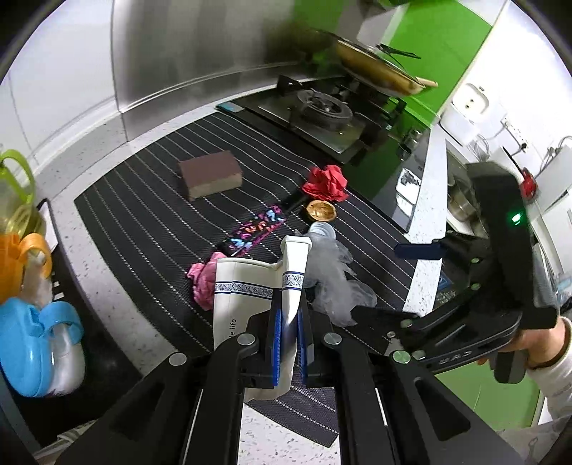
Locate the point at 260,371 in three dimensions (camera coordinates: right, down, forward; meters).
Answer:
(-0.009, 0.044, 0.065)

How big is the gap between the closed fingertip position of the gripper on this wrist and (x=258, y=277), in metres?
0.029

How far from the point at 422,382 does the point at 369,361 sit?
0.83 inches

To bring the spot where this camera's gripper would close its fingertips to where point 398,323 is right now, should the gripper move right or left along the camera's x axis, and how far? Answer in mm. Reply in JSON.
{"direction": "right", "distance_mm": 73}

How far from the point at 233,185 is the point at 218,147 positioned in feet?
0.297

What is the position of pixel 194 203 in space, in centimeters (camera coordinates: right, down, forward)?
(-11.1, -4.6, 24.2)

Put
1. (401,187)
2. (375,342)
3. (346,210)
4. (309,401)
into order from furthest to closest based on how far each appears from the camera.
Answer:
1. (401,187)
2. (346,210)
3. (375,342)
4. (309,401)

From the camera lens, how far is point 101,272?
17.2 cm

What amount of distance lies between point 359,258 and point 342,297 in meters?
0.081

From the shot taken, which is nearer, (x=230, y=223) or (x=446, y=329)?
(x=446, y=329)

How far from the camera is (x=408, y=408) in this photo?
41 millimetres

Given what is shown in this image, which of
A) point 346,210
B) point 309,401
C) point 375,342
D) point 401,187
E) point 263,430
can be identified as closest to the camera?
point 263,430

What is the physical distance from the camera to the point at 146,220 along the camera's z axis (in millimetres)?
216

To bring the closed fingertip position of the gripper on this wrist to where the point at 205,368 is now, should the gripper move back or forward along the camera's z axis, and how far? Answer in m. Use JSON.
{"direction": "back", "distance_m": 0.065}

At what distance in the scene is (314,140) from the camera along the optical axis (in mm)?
350

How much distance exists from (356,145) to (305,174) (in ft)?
0.503

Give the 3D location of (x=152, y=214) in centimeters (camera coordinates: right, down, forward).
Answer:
(-15.8, -3.3, 22.1)

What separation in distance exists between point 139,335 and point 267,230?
0.169 metres

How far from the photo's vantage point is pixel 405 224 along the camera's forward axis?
314mm

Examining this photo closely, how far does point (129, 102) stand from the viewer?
22.3cm

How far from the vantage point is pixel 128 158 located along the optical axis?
0.822ft

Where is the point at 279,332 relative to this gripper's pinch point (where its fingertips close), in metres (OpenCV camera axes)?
(-0.003, 0.004, -0.042)

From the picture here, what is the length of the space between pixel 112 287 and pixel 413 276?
37.6 cm

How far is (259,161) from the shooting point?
30.4 cm

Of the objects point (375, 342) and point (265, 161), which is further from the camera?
point (265, 161)

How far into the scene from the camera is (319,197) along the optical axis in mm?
275

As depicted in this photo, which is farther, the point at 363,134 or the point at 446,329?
the point at 363,134
